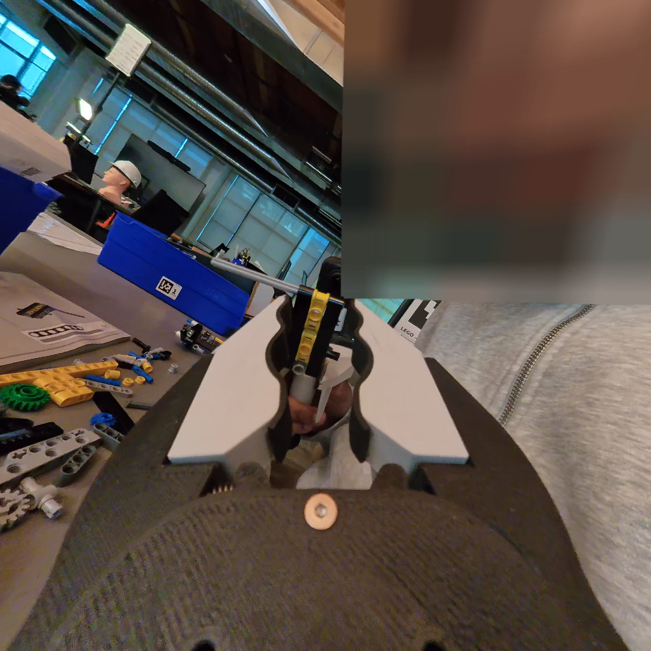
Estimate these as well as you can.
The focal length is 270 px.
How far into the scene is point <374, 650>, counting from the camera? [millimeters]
approx. 37 mm
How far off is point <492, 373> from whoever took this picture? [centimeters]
approx. 20.8 cm
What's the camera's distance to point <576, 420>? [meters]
approx. 0.143 m
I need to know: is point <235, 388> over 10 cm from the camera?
no
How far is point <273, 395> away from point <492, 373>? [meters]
approx. 0.193 m
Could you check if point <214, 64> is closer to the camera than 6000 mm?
yes
